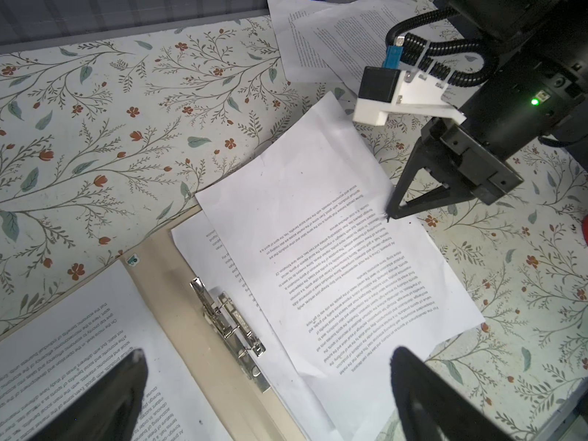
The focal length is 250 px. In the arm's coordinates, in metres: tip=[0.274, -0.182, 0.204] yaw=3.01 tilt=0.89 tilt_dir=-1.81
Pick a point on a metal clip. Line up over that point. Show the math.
Metal clip: at (225, 328)
Where the gripper would land: (242, 348)
Gap right in the picture ≈ -0.019 m
Gap up in the picture ≈ 0.019 m
Picture right, in the arm's axes = (cos(yaw), sin(yaw)) = (cos(3.01), sin(3.01)) = (-0.991, 0.131)
Picture up, in the arm's axes = (-sin(yaw), cos(yaw)) = (-0.131, -0.991)
Move = gap right × picture right + gap up × picture up = -0.019 × (-0.991, 0.131) + 0.019 × (-0.131, -0.991) = (0.016, -0.021) m
Goal = tip + move = (0.274, -0.182) + (0.016, -0.021) = (0.290, -0.203) m
Distance to move = √(0.016² + (-0.021)²) = 0.026 m
Lined up before the move (within 0.02 m)? 0.026 ≥ 0.02, so no
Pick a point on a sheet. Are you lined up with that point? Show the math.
Sheet: at (357, 290)
Where the gripper would land: (242, 348)
Gap right in the picture ≈ 0.138 m
Gap up in the picture ≈ 0.060 m
Picture right, in the arm's axes = (cos(yaw), sin(yaw)) = (cos(3.01), sin(3.01)) = (-0.991, 0.131)
Picture up, in the arm's axes = (-sin(yaw), cos(yaw)) = (-0.131, -0.991)
Move = gap right × picture right + gap up × picture up = 0.138 × (-0.991, 0.131) + 0.060 × (-0.131, -0.991) = (-0.145, -0.041) m
Goal = tip + move = (0.274, -0.182) + (-0.145, -0.041) = (0.129, -0.223) m
Distance to move = √((-0.145)² + (-0.041)²) = 0.151 m
Lined up (within 0.02 m)? 0.151 ≥ 0.02, so no
